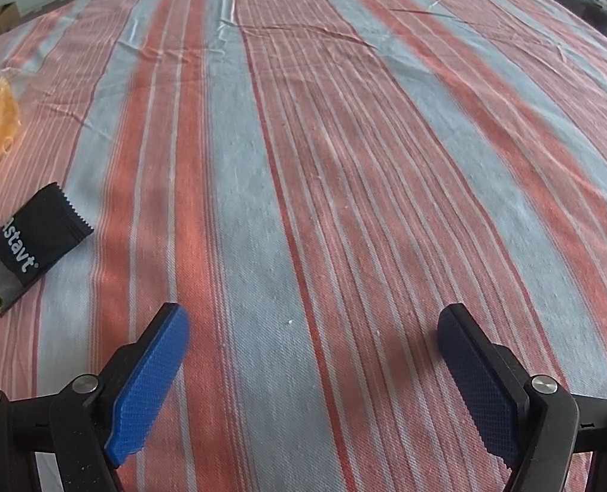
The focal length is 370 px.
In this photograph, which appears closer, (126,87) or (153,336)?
(153,336)

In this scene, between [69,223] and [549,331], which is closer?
[549,331]

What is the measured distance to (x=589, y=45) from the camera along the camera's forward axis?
25.5 centimetres

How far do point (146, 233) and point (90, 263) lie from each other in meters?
0.03

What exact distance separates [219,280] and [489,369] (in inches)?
3.79

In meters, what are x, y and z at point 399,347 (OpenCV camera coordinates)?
(0.032, 0.035, 0.119)

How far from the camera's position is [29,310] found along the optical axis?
12.6 centimetres

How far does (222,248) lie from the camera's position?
0.14 metres

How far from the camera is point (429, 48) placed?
22.4 centimetres

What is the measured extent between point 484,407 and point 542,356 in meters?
0.06

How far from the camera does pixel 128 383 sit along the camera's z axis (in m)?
0.07

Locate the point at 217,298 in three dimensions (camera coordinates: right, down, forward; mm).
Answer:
(-31, 19, 131)

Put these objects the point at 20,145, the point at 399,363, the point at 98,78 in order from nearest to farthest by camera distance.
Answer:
1. the point at 399,363
2. the point at 20,145
3. the point at 98,78

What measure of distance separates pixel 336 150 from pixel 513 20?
0.28m

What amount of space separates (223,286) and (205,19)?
248 mm

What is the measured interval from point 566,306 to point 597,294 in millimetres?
21

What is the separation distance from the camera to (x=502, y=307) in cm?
12.4

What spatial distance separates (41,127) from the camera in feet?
0.63

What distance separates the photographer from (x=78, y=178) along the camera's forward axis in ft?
0.54

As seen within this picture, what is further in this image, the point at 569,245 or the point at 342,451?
the point at 569,245

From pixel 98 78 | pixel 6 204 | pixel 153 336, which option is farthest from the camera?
pixel 98 78

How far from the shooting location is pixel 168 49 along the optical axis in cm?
23.5

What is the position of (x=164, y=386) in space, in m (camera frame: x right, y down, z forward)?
(-0.040, 0.041, 0.095)
